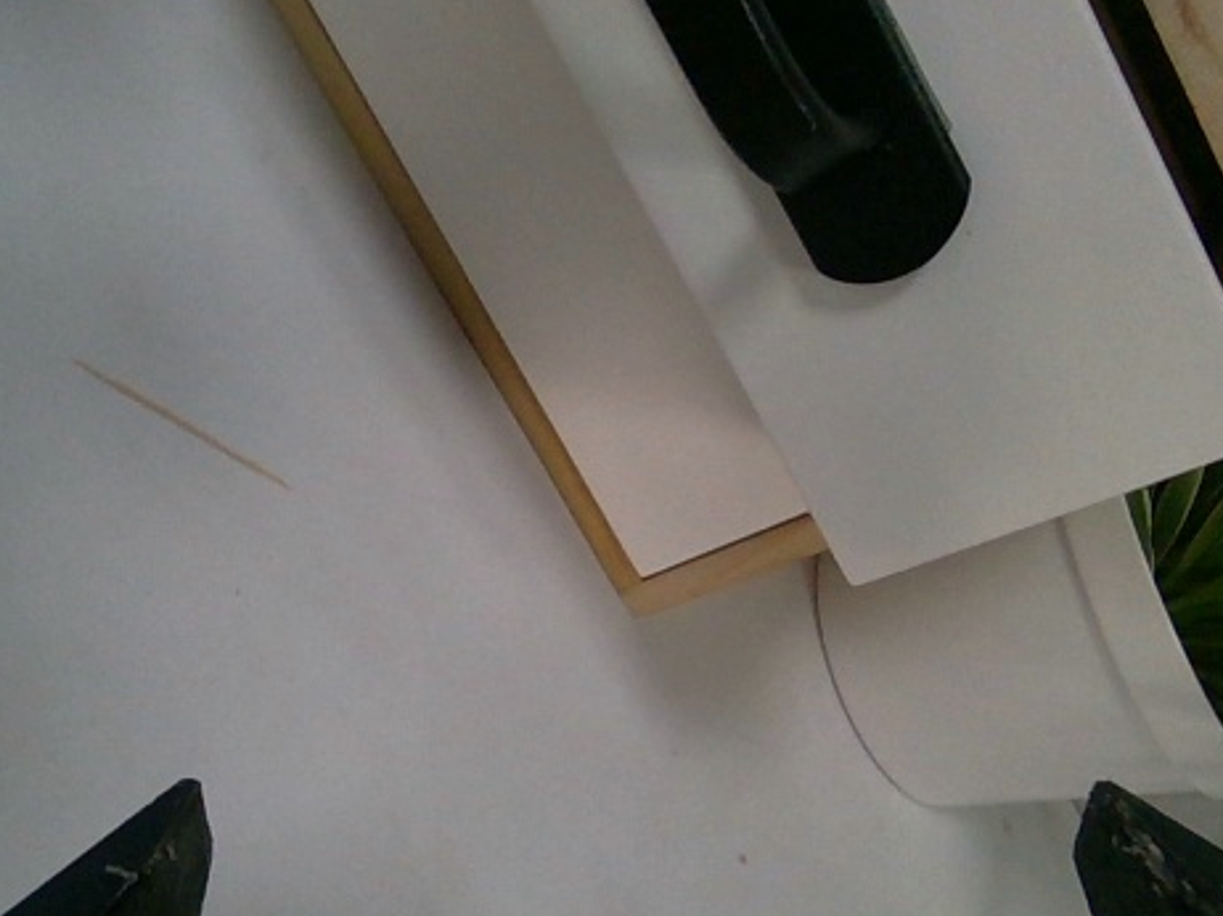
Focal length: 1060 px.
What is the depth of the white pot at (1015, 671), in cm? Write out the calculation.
Real span: about 13.0 cm
Edge pixels: (851, 717), (1181, 650)
Apparent span = sqrt((1181 - 851)^2 + (717 - 650)^2) = 337 px
Distance from the camera = focal length * real span / apparent span = 1060 * 13.0 / 337 = 40.9 cm
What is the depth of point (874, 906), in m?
0.410
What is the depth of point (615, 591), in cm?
35.6
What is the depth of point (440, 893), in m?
0.264
